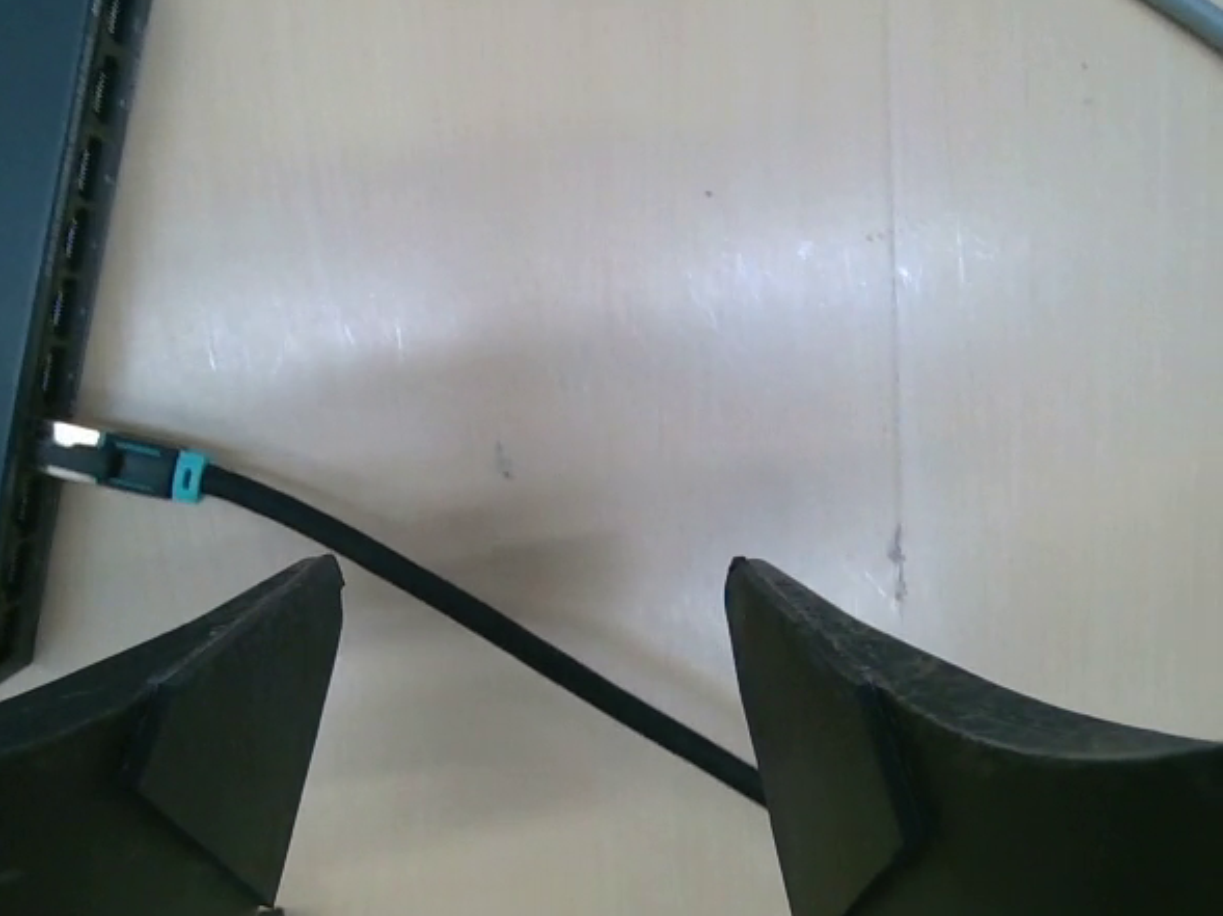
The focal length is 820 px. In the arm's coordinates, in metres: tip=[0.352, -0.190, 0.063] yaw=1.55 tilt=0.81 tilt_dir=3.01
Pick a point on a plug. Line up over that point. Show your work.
Plug: at (113, 468)
Where the gripper would land: (519, 535)
Error right in the picture ≈ -0.086 m
Error up in the picture ≈ 0.019 m
Picture right, in the arm's axes = (cos(yaw), sin(yaw)) = (cos(1.55), sin(1.55)) = (0.021, 1.000)
Picture up, in the arm's axes = (-sin(yaw), cos(yaw)) = (-1.000, 0.021)
Move = error right · picture right + error up · picture up = -0.086 · (0.021, 1.000) + 0.019 · (-1.000, 0.021) = (-0.021, -0.086) m
Goal = tip + move = (0.352, -0.190) + (-0.021, -0.086) = (0.331, -0.276) m
Length of the move = √((-0.021)² + (-0.086)²) = 0.089 m
Already lined up (within 0.02 m)? 0.089 ≥ 0.02, so no
